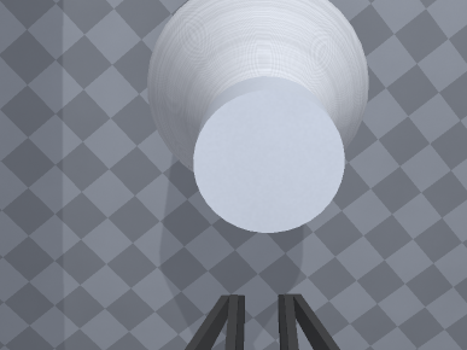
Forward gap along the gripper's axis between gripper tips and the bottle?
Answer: About 0.007 meters along the axis.
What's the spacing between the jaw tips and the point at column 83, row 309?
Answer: 0.290 meters, roughly.
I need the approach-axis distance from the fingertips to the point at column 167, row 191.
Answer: That'd be 0.218 meters.
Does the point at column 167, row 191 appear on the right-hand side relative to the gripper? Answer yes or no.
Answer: No
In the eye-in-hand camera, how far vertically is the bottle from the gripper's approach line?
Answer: Nudge it 0.035 meters up.
